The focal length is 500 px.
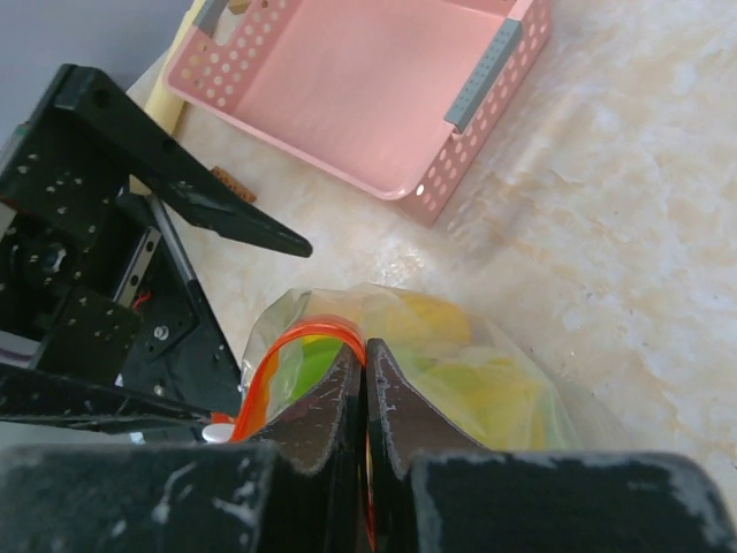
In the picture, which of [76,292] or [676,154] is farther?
[676,154]

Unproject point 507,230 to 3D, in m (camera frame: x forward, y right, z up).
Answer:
(0.372, 0.104, 0.034)

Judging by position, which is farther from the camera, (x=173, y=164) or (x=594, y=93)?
(x=594, y=93)

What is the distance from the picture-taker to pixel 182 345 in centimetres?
47.4

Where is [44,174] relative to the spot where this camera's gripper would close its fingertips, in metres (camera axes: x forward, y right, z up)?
(0.046, -0.126, 0.061)

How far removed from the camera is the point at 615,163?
1.152ft

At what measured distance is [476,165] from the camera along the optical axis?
0.397 metres

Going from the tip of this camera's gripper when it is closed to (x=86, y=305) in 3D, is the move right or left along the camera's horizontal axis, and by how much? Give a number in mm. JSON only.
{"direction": "left", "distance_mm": 126}

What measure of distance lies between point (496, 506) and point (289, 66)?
539 mm

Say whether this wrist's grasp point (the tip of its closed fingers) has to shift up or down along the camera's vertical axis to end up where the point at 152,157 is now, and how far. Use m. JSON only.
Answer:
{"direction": "up", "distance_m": 0.073}

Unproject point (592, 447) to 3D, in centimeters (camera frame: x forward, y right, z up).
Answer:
(31.2, 14.3, -10.9)

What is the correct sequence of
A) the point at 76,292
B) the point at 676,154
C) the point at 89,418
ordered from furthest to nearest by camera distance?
1. the point at 676,154
2. the point at 76,292
3. the point at 89,418

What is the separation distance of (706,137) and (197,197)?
1.077 ft

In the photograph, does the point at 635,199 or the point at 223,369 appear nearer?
the point at 635,199

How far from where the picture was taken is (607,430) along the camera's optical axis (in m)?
0.311

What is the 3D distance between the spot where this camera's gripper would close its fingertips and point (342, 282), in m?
0.274

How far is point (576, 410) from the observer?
32.1 cm

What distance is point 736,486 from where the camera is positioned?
10.87 inches

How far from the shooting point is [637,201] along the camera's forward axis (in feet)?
1.110

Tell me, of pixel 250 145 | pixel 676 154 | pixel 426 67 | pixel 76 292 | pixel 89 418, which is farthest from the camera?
pixel 250 145

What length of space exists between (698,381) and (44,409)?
0.341 metres

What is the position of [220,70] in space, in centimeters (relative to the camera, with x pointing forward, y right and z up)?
(49.5, -14.6, 20.3)

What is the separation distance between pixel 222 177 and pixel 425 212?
0.231m

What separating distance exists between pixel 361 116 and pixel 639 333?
0.958ft

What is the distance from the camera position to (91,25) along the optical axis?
0.603m

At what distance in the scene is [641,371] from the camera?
311mm

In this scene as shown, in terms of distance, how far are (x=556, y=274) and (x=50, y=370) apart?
30.4 cm
